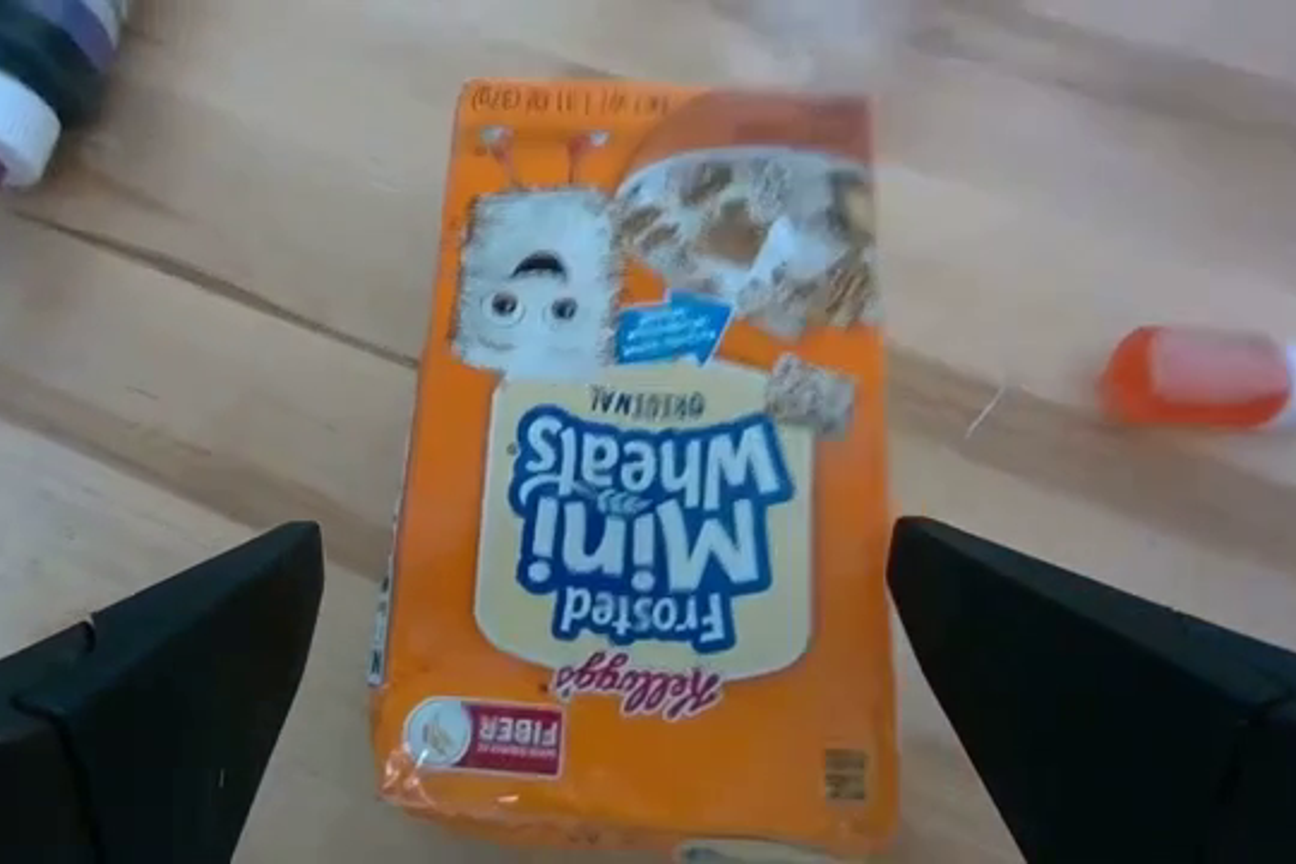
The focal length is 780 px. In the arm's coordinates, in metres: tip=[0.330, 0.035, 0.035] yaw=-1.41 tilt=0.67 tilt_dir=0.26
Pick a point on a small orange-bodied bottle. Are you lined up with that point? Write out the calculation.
Small orange-bodied bottle: pixel (1206, 380)
Going straight down, the gripper lands at: (629, 568)
Error right in the image: about 0.112 m
Error up in the image: about 0.040 m
Image right, in the arm's axes = (cos(yaw), sin(yaw)) = (cos(-1.41), sin(-1.41)) = (0.160, -0.987)
Image up, in the arm's axes = (-sin(yaw), cos(yaw)) = (0.987, 0.160)
Move = error right * image right + error up * image up = 0.112 * (0.160, -0.987) + 0.040 * (0.987, 0.160) = (0.057, -0.104) m
Target = tip + move = (0.330, 0.035) + (0.057, -0.104) = (0.387, -0.069) m
Length of the move = sqrt(0.057^2 + (-0.104)^2) = 0.119 m
Lined up (within 0.02 m)? 0.119 >= 0.02, so no
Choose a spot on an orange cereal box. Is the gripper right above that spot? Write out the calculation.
Orange cereal box: pixel (656, 457)
Going straight down, the gripper lands at: (629, 568)
Error right in the image: about 0.005 m
Error up in the image: about 0.016 m
Image right, in the arm's axes = (cos(yaw), sin(yaw)) = (cos(-1.41), sin(-1.41)) = (0.160, -0.987)
Image up, in the arm's axes = (-sin(yaw), cos(yaw)) = (0.987, 0.160)
Move = error right * image right + error up * image up = 0.005 * (0.160, -0.987) + 0.016 * (0.987, 0.160) = (0.017, -0.002) m
Target = tip + move = (0.330, 0.035) + (0.017, -0.002) = (0.347, 0.033) m
Length of the move = sqrt(0.017^2 + (-0.002)^2) = 0.017 m
Lined up (within 0.02 m)? 0.017 < 0.02, so yes
